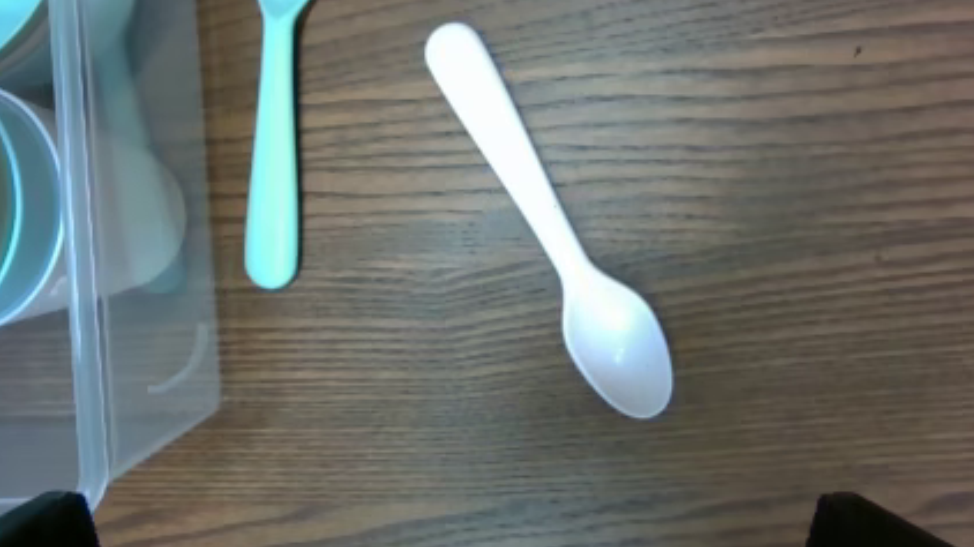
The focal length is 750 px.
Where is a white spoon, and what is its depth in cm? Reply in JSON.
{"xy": [612, 331], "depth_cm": 26.6}
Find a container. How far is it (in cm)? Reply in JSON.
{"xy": [54, 414], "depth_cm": 32.4}
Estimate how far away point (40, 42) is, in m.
0.259
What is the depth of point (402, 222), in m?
0.291
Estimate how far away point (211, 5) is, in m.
0.303
